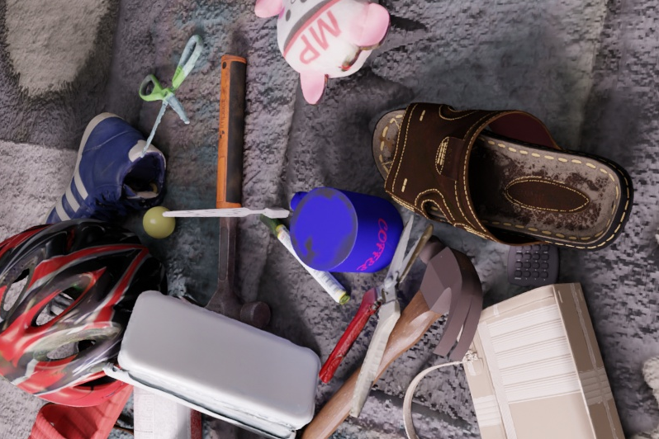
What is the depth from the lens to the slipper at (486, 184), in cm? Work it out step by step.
Opposite edges: (375, 162), (633, 185)
Real span parallel to the image plane: about 22.6 cm
Span in the image = sqrt((633 - 375)^2 + (185 - 162)^2) = 259 px
Focal length: about 760 px
Distance = focal length * real span / span in the image = 760 * 22.6 / 259 = 66.3 cm
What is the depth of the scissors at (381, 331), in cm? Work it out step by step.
Opposite edges: (429, 224), (348, 414)
Real span parallel to the image plane: about 19.8 cm
Span in the image = sqrt((429 - 348)^2 + (414 - 224)^2) = 207 px
Distance = focal length * real span / span in the image = 760 * 19.8 / 207 = 72.7 cm
